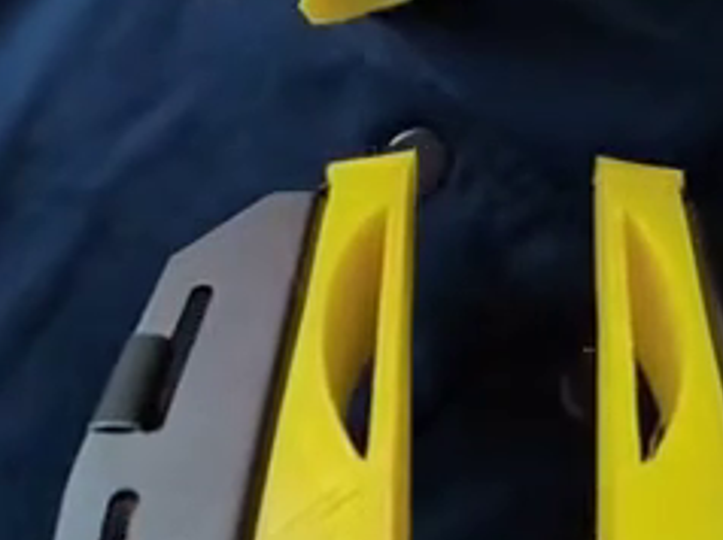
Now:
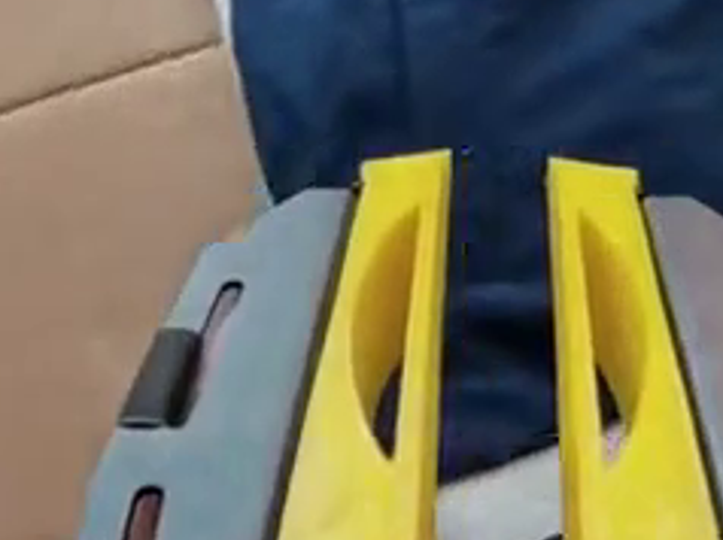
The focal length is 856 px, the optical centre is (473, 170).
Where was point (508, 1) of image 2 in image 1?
out of view
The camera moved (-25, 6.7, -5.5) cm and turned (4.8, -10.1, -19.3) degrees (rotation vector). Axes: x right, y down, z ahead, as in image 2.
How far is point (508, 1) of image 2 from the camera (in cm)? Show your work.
Same point in image 1: out of view, so can't triangulate
Depth by eye ≈ 41.0 cm
